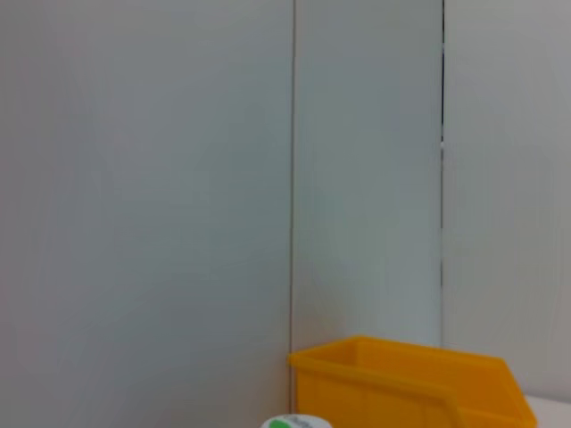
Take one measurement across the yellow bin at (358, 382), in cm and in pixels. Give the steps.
Actual span: about 22.7 cm
Opposite edges: (296, 382), (515, 382)
Span in the image = 515 - 296 = 219 px
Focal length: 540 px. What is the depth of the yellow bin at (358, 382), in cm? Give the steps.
Depth = focal length * actual span / span in the image = 540 * 22.7 / 219 = 56.0 cm
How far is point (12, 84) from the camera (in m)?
0.385
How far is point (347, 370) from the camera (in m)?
0.546
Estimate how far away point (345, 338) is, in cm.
70.2
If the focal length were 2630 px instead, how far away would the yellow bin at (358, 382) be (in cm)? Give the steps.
Depth = focal length * actual span / span in the image = 2630 * 22.7 / 219 = 272.6 cm
